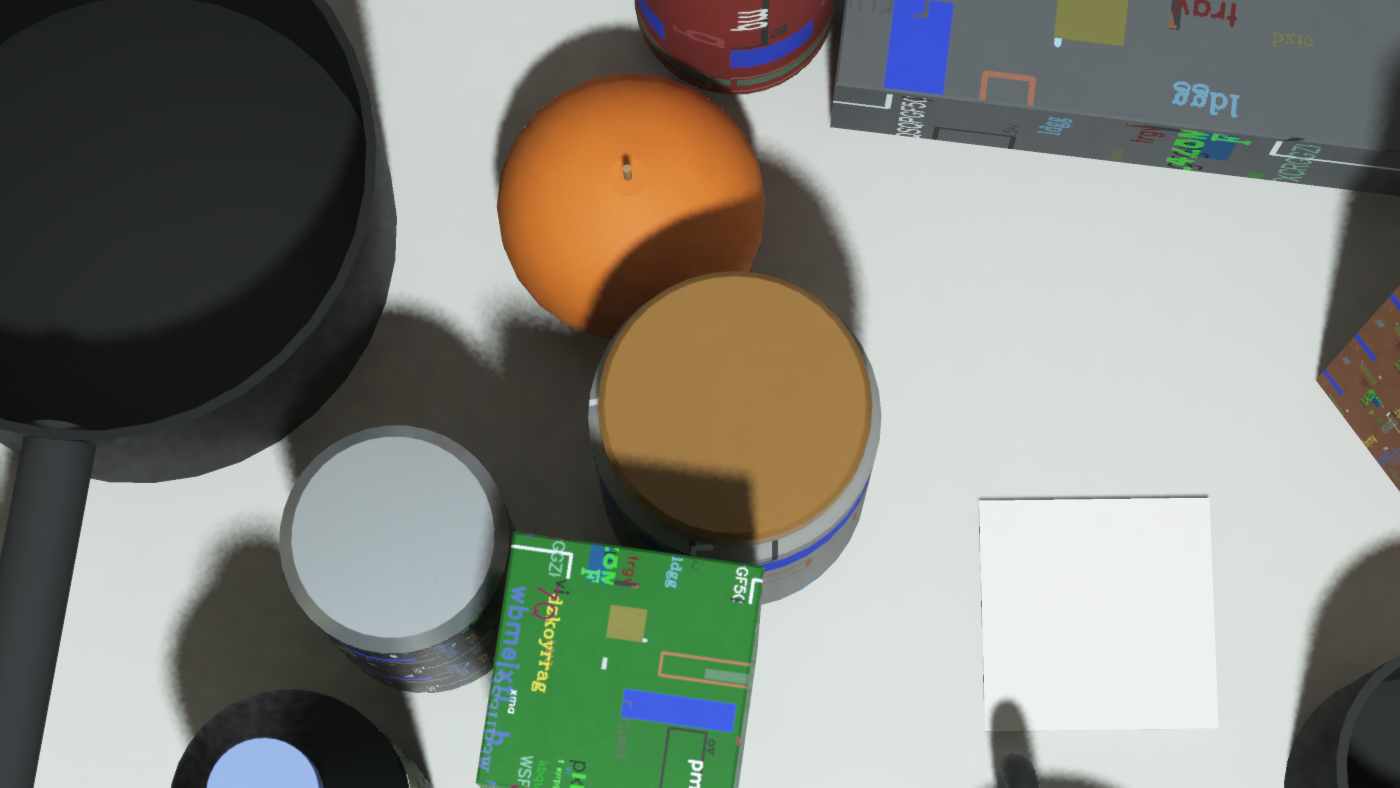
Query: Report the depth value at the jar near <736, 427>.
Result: 39.1in
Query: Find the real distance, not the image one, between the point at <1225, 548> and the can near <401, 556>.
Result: 11.1in
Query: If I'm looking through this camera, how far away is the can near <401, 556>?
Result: 39.3in
